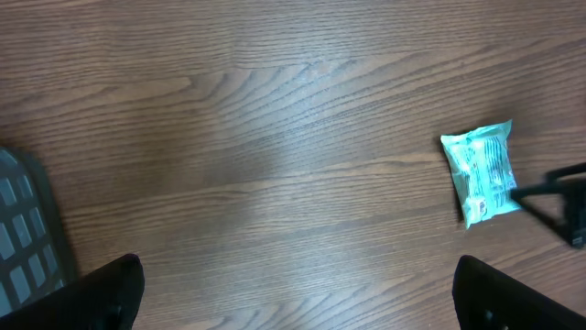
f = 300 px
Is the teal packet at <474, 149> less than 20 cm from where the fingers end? no
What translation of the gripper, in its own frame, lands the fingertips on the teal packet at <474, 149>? 22.7 cm right, 7.3 cm down and 27.3 cm forward
